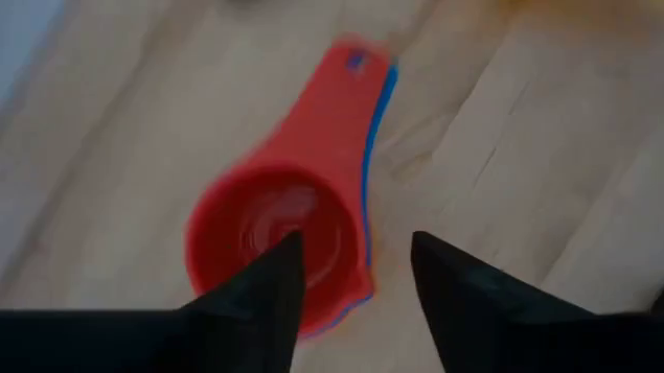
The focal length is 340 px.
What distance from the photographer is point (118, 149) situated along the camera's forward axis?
202mm

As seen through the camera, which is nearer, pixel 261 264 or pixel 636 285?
pixel 261 264

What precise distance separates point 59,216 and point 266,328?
8.18 inches

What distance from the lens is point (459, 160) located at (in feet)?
0.633

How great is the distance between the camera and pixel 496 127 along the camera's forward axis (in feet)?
0.632

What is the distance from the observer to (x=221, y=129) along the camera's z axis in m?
0.200

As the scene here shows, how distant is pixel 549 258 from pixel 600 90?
0.329ft

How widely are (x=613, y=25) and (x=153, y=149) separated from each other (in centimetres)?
27.6

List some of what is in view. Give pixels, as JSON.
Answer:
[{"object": "blue cup", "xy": [379, 113]}, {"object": "red cup", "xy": [279, 233]}]

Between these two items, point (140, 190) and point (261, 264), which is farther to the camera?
point (140, 190)

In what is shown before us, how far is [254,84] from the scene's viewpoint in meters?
0.200

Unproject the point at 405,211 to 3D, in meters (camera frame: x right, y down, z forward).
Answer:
(0.042, 0.014, 0.194)

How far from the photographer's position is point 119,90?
7.98 inches

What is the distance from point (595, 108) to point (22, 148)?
33.8 cm

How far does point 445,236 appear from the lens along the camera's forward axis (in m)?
0.192

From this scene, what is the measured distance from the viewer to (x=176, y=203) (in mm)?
200

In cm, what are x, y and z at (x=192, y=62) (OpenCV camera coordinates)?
(-8.3, -7.4, 20.1)
